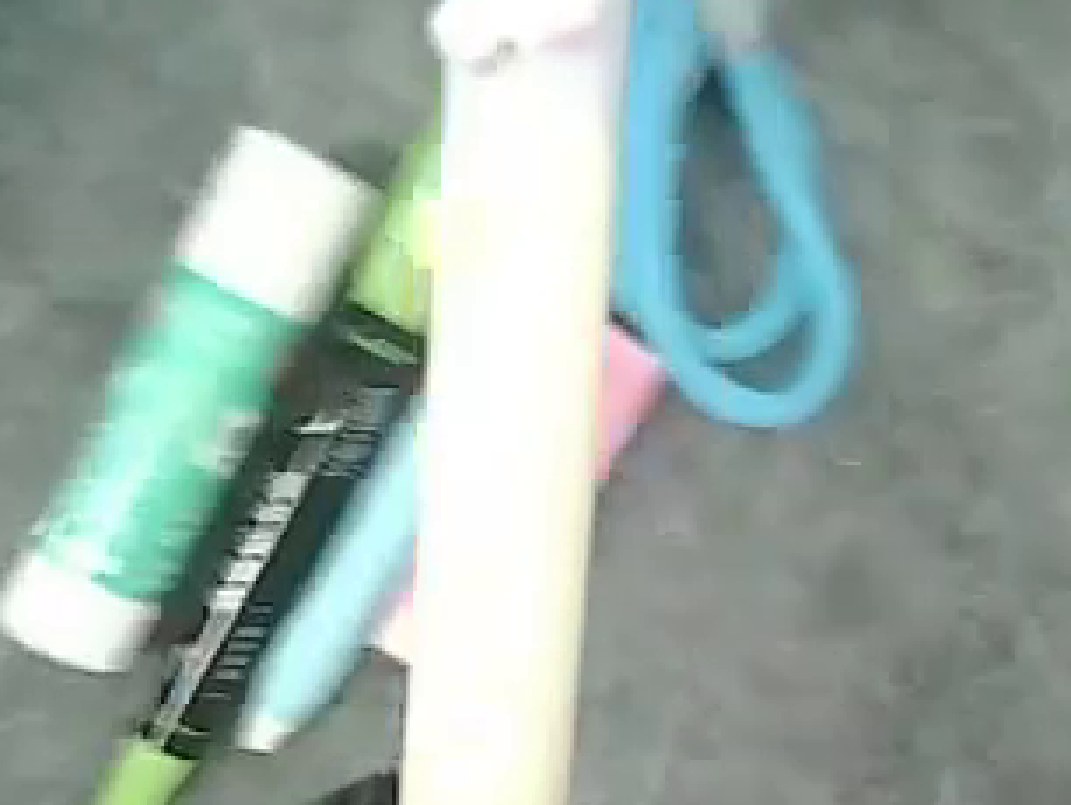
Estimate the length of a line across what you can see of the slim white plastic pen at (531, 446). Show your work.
Physical span: about 1.4 cm
Endpoints: (422, 438), (593, 451)
Span in the image = sqrt((593 - 422)^2 + (451 - 438)^2) = 171 px
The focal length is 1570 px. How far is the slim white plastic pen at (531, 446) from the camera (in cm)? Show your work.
Depth = focal length * physical span / span in the image = 1570 * 1.4 / 171 = 12.9 cm
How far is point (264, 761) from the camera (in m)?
0.253
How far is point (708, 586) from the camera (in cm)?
25.4
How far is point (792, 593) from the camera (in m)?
0.256
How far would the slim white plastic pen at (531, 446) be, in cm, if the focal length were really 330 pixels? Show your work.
Depth = focal length * physical span / span in the image = 330 * 1.4 / 171 = 2.7 cm
